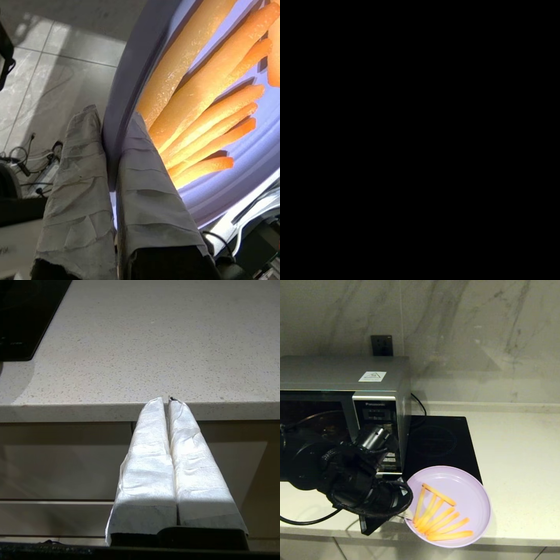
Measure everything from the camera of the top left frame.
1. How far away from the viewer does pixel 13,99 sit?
The camera sees pixel 13,99 at a depth of 115 centimetres.
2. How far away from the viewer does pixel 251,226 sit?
The camera sees pixel 251,226 at a depth of 86 centimetres.
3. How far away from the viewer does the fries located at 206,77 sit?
The camera sees the fries located at 206,77 at a depth of 15 centimetres.
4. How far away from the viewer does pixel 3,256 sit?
The camera sees pixel 3,256 at a depth of 32 centimetres.
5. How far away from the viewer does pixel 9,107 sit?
The camera sees pixel 9,107 at a depth of 116 centimetres.
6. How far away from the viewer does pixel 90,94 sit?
The camera sees pixel 90,94 at a depth of 140 centimetres.
